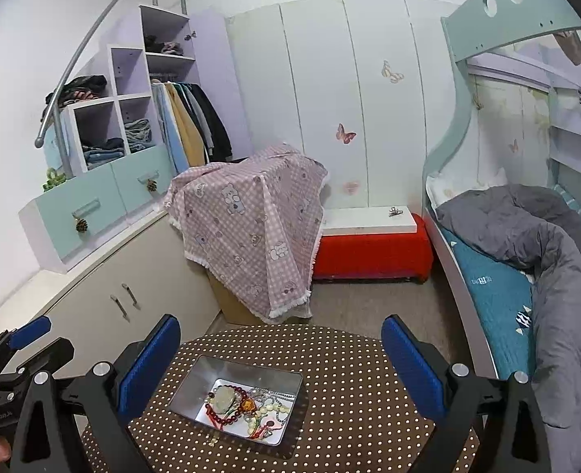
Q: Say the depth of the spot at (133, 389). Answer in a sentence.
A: Looking through the camera, the spot at (133, 389) is about 0.058 m away.
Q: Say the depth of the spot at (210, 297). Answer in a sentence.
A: Looking through the camera, the spot at (210, 297) is about 1.310 m away.
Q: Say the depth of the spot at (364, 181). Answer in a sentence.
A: Looking through the camera, the spot at (364, 181) is about 1.552 m away.
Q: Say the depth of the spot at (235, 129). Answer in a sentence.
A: Looking through the camera, the spot at (235, 129) is about 1.490 m away.
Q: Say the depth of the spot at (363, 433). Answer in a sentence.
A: Looking through the camera, the spot at (363, 433) is about 0.219 m away.
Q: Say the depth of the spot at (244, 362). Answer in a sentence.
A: Looking through the camera, the spot at (244, 362) is about 0.348 m away.
